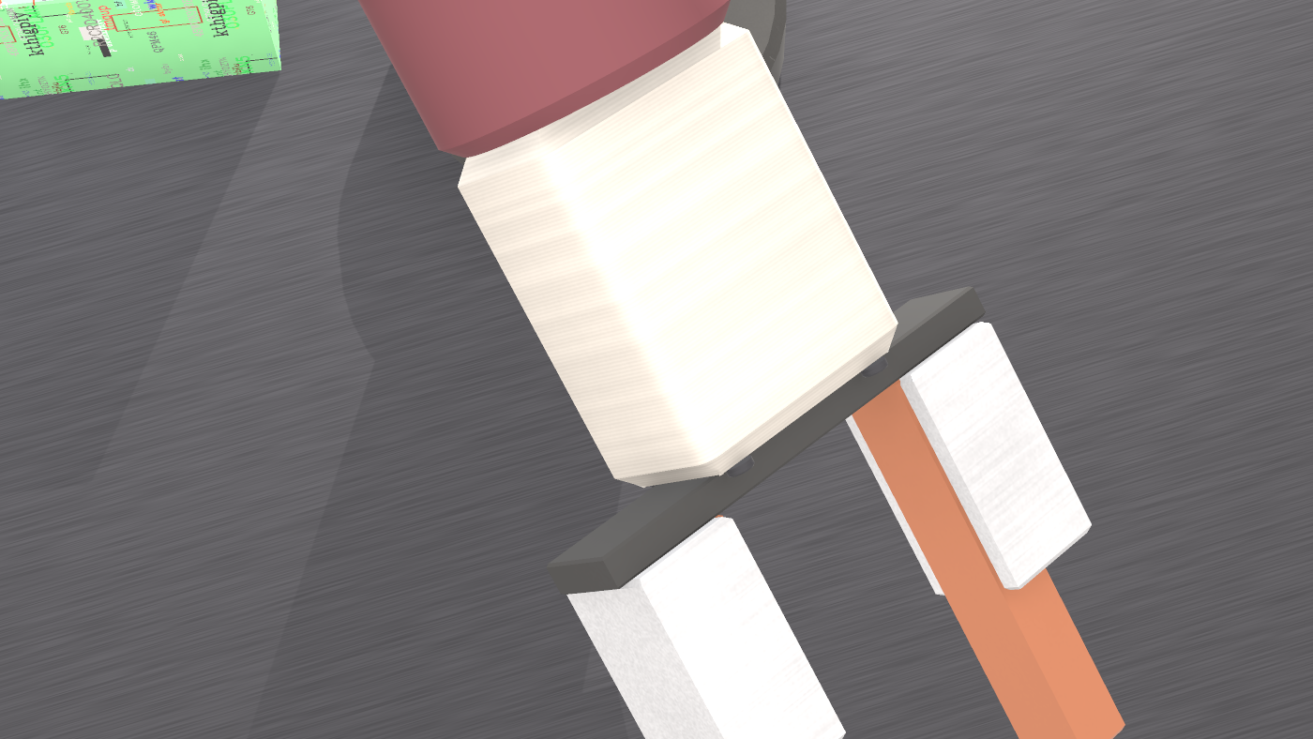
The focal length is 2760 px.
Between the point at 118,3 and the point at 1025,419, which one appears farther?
the point at 118,3

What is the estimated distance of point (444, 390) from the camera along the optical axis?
92.3 cm

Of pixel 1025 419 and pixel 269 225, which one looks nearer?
pixel 1025 419

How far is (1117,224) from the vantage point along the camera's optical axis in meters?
0.94

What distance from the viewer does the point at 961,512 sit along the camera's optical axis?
1.585ft

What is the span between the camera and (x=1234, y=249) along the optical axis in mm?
938

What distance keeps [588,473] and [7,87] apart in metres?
0.25

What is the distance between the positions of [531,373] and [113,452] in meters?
0.14

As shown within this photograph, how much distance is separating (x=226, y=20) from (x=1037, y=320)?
11.48 inches

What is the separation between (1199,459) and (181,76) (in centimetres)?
37.3

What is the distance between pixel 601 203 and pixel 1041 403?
0.50 metres

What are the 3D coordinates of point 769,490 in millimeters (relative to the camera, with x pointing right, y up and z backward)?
(37, -40, -908)

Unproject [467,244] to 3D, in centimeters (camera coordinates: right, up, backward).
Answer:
(-6.4, 4.3, -94.3)

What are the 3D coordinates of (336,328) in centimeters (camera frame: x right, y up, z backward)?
(-10.8, 1.4, -93.2)

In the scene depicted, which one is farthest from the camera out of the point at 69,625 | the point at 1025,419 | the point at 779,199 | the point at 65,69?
the point at 65,69

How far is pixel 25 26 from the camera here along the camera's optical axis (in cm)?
92.2

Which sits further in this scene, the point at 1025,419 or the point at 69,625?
the point at 69,625

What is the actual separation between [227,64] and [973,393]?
1.740 ft

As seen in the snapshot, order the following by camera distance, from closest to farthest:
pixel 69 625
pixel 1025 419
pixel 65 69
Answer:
pixel 1025 419 < pixel 69 625 < pixel 65 69

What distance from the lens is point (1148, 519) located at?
0.90 metres

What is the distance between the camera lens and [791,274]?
1.506ft

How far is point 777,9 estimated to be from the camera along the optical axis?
0.94 m

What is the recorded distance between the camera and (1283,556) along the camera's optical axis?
89.7cm
